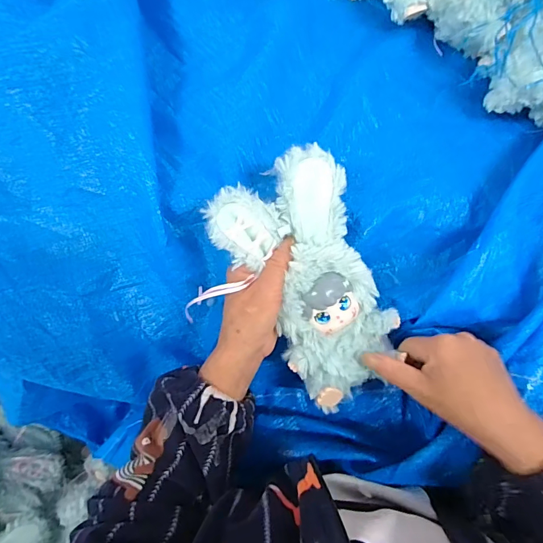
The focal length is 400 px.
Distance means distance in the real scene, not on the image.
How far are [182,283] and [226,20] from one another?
32.2 cm

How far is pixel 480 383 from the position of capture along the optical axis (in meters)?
0.311

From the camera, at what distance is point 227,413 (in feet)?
1.067

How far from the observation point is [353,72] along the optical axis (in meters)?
0.465

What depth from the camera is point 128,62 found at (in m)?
0.396

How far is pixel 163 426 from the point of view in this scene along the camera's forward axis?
1.110 feet

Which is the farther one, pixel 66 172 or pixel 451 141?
pixel 451 141

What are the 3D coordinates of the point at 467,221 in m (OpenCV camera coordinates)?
(0.198, -0.050, 0.409)

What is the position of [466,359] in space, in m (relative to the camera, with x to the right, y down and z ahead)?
(0.153, 0.069, 0.320)

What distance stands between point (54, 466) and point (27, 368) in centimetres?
39.7

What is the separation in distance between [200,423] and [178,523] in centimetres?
7.5

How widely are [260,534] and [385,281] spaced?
0.265 metres

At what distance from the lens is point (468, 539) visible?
11.08 inches

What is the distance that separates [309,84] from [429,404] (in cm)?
35.7

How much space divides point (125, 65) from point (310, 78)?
0.665 ft

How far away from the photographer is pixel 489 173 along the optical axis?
433 millimetres

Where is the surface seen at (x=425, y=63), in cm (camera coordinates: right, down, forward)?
(18.2, -24.5, 47.6)

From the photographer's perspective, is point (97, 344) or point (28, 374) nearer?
point (28, 374)

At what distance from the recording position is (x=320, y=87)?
458 millimetres

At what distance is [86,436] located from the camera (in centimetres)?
61.3

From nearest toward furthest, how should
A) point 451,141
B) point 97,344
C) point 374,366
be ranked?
point 374,366, point 97,344, point 451,141

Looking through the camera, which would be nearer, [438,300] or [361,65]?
[438,300]

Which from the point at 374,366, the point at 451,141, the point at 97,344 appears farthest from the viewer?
the point at 451,141
